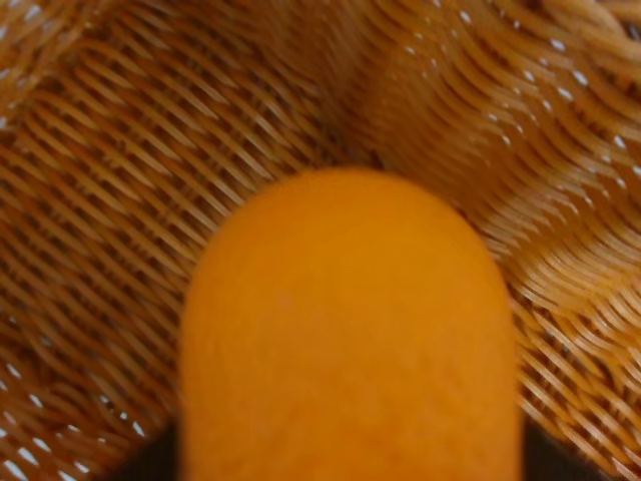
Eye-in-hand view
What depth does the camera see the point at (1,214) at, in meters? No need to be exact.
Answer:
0.18 meters
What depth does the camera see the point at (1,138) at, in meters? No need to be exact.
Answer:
0.17 meters
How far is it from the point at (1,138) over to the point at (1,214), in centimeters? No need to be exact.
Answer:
2 centimeters
